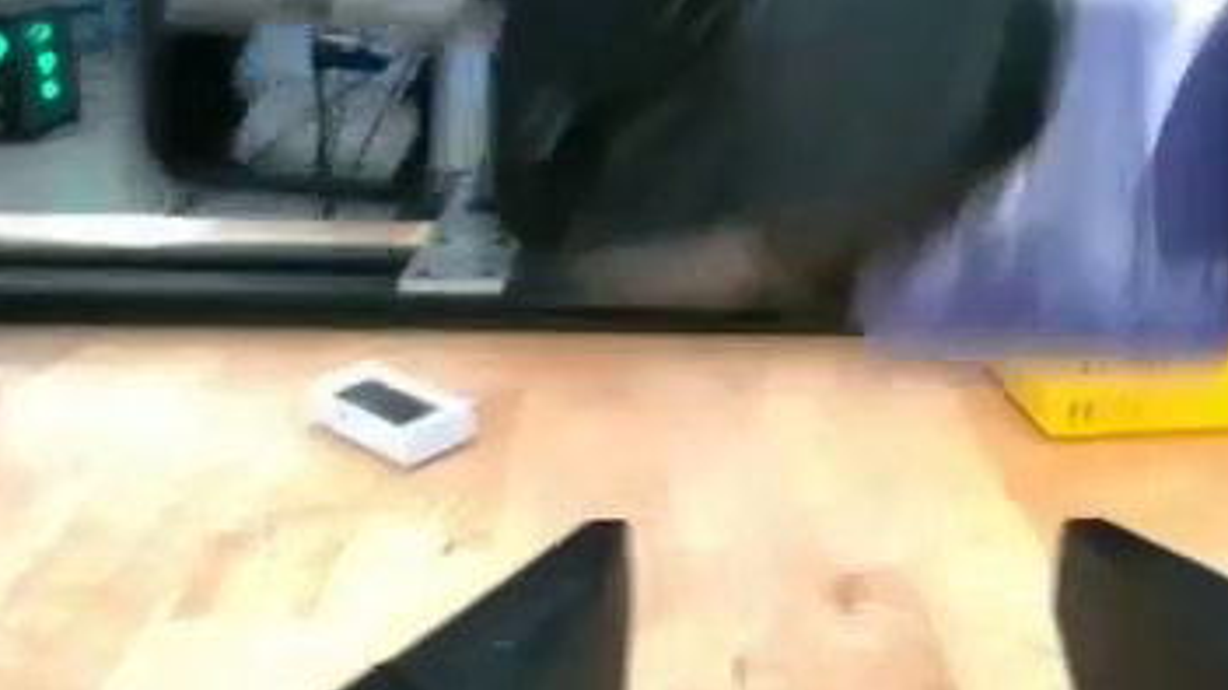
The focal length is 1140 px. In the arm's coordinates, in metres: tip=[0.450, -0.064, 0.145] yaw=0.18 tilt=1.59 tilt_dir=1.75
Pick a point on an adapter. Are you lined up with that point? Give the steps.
Adapter: at (1110, 134)
Where the gripper would land if lowered vertically: below the image
Gap right in the image ~ 0.018 m
Gap up in the image ~ -0.010 m, after correcting for the viewing angle (in raw pixels, the point is above the landing spot)
Image right, in the arm's axes = (cos(yaw), sin(yaw)) = (cos(0.18), sin(0.18)) = (0.984, 0.179)
Image up, in the arm's axes = (-sin(yaw), cos(yaw)) = (-0.179, 0.984)
Move = gap right * image right + gap up * image up = 0.018 * (0.984, 0.179) + (-0.010) * (-0.179, 0.984) = (0.020, -0.007) m
New position = tip + move = (0.450, -0.064) + (0.020, -0.007) = (0.470, -0.071) m
Length of the move = sqrt(0.020**2 + (-0.007)**2) = 0.021 m
Lined up (within 0.02 m)? 0.021 >= 0.02, so no
